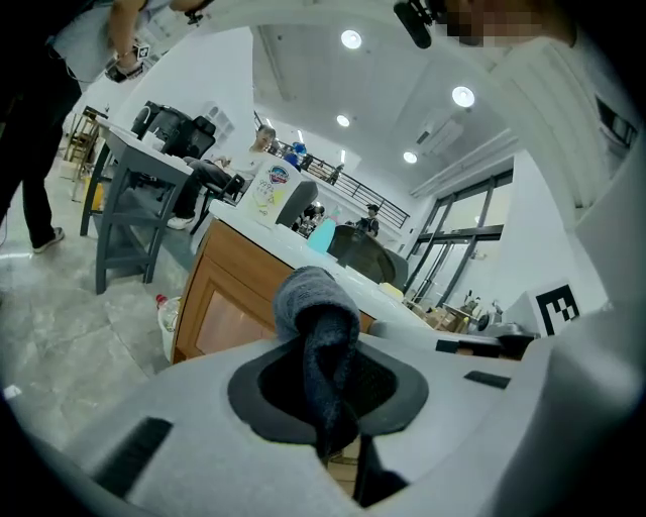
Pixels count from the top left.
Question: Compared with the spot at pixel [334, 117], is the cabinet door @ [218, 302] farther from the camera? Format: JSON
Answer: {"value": false}

